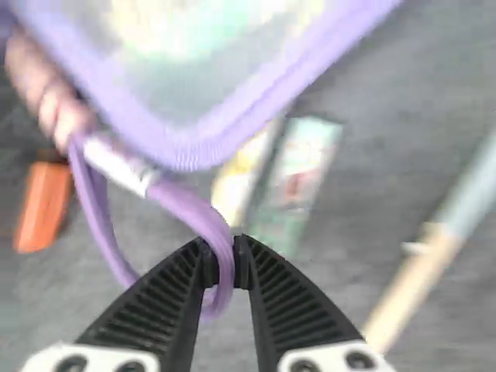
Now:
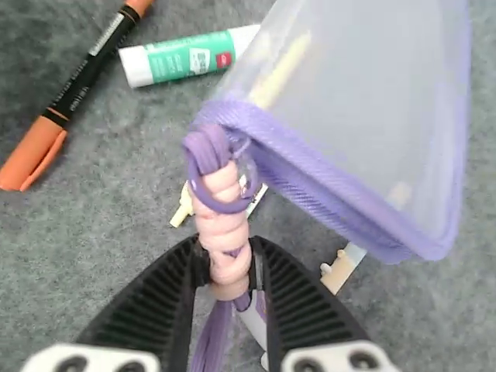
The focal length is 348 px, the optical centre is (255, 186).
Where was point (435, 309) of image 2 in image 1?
out of view
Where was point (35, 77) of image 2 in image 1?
[13, 119]
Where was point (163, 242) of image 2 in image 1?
hidden
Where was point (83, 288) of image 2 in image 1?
hidden
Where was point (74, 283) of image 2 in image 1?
hidden
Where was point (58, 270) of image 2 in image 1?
hidden
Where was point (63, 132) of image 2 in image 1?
[65, 174]
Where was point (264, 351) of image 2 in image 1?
hidden
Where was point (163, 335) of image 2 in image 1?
on the gripper
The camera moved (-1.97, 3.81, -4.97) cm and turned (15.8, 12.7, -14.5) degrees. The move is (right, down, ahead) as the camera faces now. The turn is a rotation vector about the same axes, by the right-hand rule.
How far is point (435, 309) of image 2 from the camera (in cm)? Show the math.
In image 1: out of view, so can't triangulate
Estimated depth ≈ 23.7 cm
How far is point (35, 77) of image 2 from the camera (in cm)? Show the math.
In image 1: (13, 119)
Lens distortion: small
With the camera's turn undone = (13, 119) rotated by (-15.8, -12.7, 14.5) degrees = (-91, 134)
Shift in x = -91 - 35 = -126 px
Pixels from centre = -91 - 255 = -346 px
Depth = (focal length * move right - pixels from centre * move ahead) / shift = (348 * (-1.97) - (-346) * (-4.97)) / (-126) = (-685.56 - 1719.62) / (-126) = -2405.18 / (-126) = 19.1 cm
